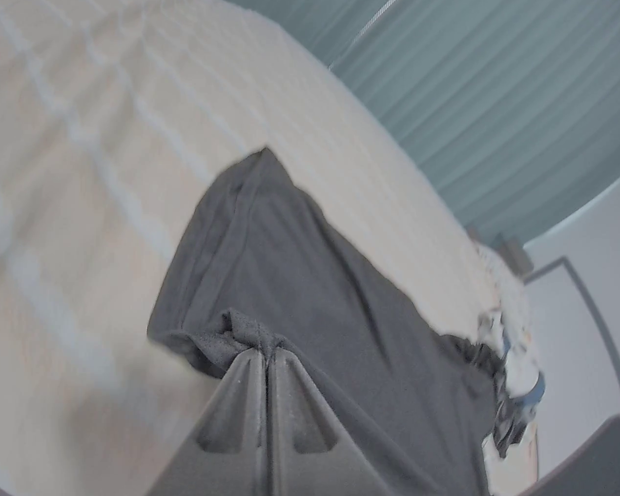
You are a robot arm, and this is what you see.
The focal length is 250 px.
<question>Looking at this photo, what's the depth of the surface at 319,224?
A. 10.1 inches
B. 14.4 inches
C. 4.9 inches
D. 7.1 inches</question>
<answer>A.</answer>
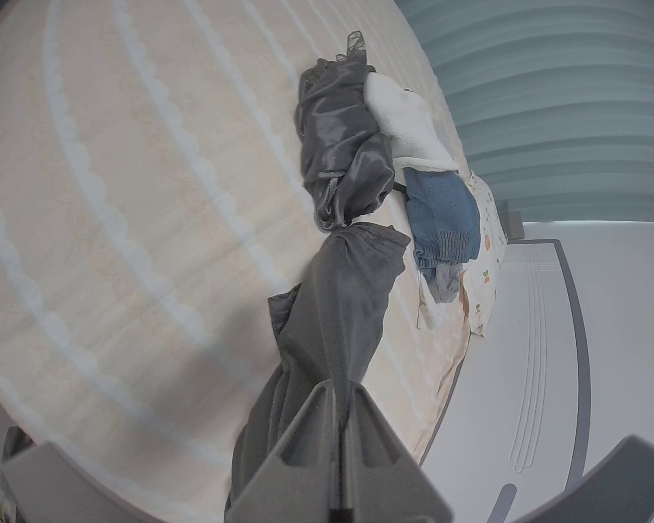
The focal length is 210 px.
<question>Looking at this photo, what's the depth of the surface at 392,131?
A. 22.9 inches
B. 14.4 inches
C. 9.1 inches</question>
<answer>C.</answer>
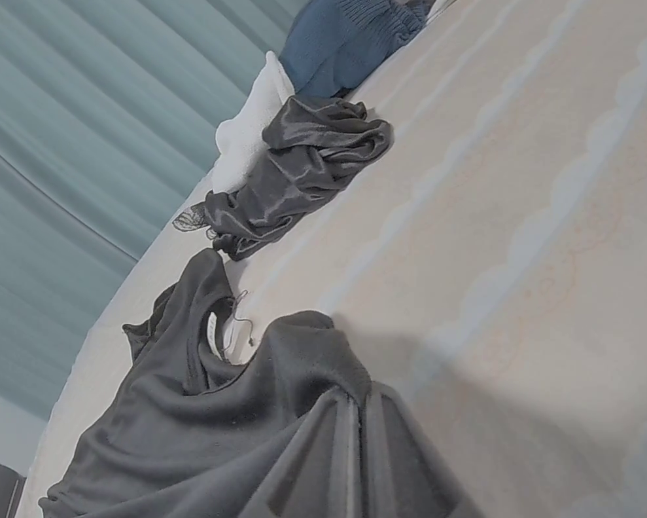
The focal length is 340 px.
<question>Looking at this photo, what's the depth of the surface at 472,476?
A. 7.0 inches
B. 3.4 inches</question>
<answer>B.</answer>
